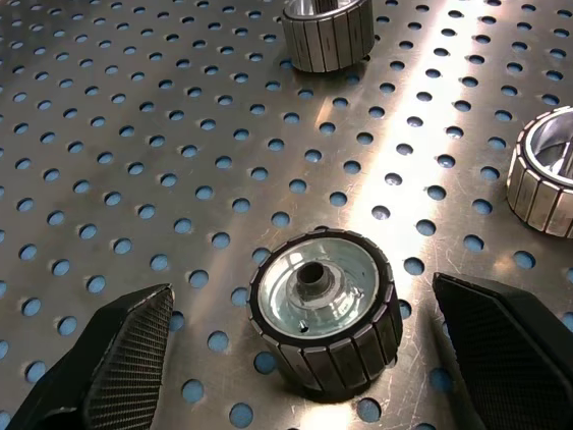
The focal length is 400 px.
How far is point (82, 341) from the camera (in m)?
0.07
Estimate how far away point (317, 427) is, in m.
0.10
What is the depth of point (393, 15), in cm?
18.8
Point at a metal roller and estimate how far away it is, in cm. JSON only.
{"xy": [548, 182], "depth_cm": 10.9}
